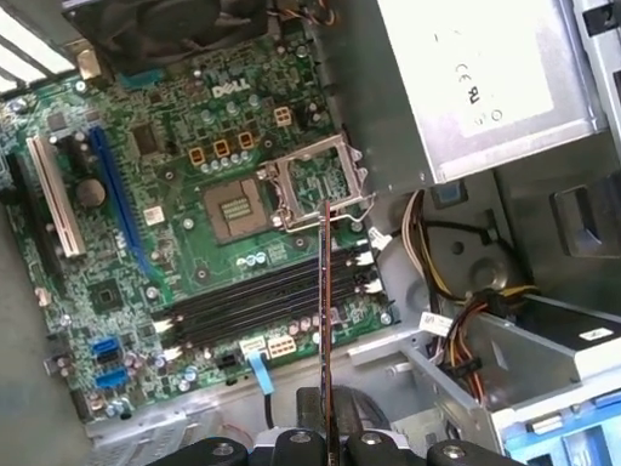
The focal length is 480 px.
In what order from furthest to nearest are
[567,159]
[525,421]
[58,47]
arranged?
[58,47], [567,159], [525,421]

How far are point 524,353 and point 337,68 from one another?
0.701 feet

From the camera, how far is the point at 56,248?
331 mm

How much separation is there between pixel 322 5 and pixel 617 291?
226mm

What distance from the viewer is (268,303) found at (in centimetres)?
34.4

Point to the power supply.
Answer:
(484, 56)

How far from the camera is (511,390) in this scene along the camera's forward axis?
0.301 meters

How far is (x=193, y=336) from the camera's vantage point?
1.115 ft

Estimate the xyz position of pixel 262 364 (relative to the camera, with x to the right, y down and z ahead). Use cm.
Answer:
(-3.4, 9.2, 33.0)

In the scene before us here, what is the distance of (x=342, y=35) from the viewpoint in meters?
0.285

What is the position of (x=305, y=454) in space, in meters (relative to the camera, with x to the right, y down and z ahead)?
(-0.001, 0.049, 0.105)

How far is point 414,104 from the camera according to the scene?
212 mm

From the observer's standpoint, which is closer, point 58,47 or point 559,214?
point 559,214

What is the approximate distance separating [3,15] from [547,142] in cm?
27.6

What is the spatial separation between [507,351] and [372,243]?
4.66 inches

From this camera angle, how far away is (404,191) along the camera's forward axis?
260 mm

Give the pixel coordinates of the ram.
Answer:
(323,324)

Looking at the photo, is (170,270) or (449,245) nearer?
(170,270)

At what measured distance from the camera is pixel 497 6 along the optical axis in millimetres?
214
